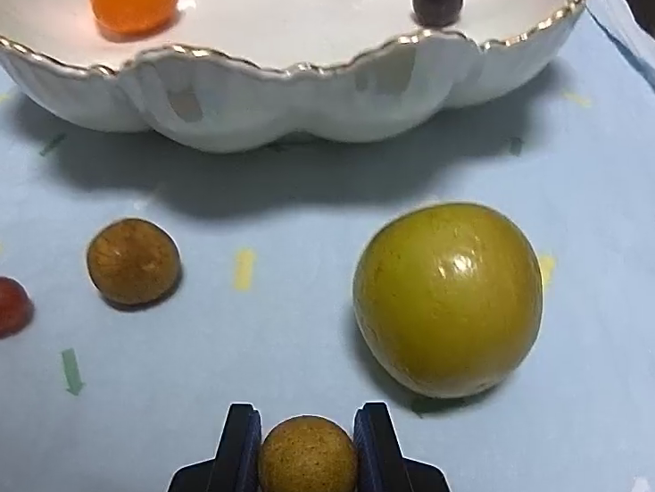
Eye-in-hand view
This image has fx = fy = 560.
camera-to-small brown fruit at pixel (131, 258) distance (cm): 15.1
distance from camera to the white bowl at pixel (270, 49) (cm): 24.1
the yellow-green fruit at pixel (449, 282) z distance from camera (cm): 11.6
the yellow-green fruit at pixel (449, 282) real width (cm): 4.4
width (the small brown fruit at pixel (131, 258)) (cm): 2.7
